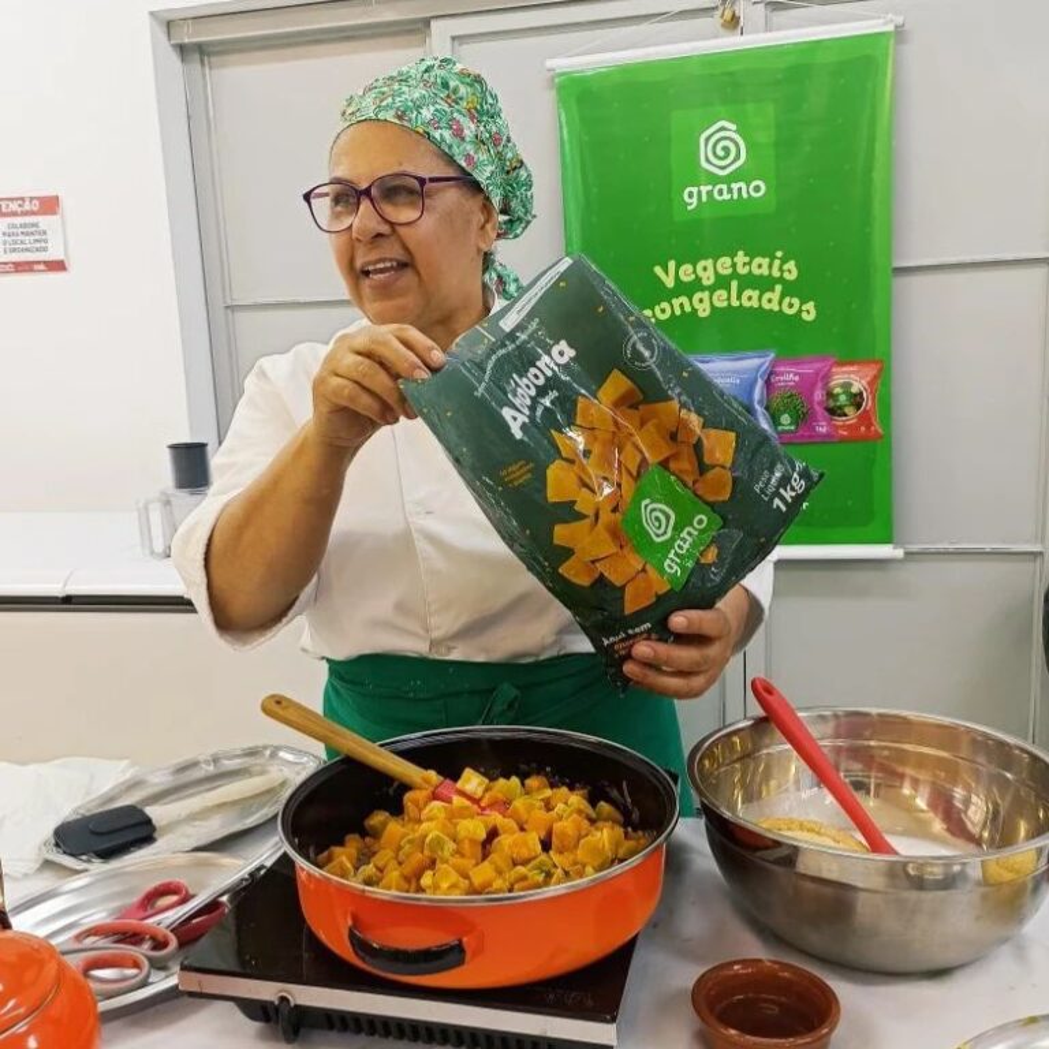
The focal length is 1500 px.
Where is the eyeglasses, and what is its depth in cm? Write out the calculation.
Pixel: (381, 194)
Edges: (310, 209), (473, 180)
Size in pixels = √((473 - 310)² + (209 - 180)²) = 166 px
Physical size ≈ 15.3 cm
Distance = focal length · physical size / size in pixels = 1500 · 15.3 / 166 = 138.3 cm
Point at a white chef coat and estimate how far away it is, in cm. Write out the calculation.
Pixel: (389, 545)
Edges: (217, 455), (762, 611)
Size in pixels = √((762 - 217)² + (611 - 455)²) = 567 px
Physical size ≈ 55.6 cm
Distance = focal length · physical size / size in pixels = 1500 · 55.6 / 567 = 147.1 cm
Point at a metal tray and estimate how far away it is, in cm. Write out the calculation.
Pixel: (197, 783)
Edges: (44, 851), (320, 758)
Size in pixels = √((320 - 44)² + (851 - 758)²) = 291 px
Physical size ≈ 29.2 cm
Distance = focal length · physical size / size in pixels = 1500 · 29.2 / 291 = 150.5 cm
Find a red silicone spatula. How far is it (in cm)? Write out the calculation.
Pixel: (364, 750)
Edges: (262, 701), (503, 813)
Size in pixels = √((503 - 262)² + (813 - 701)²) = 266 px
Physical size ≈ 21.5 cm
Distance = focal length · physical size / size in pixels = 1500 · 21.5 / 266 = 121.2 cm
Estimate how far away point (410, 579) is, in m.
1.47
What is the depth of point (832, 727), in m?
1.33
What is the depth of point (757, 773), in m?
1.33
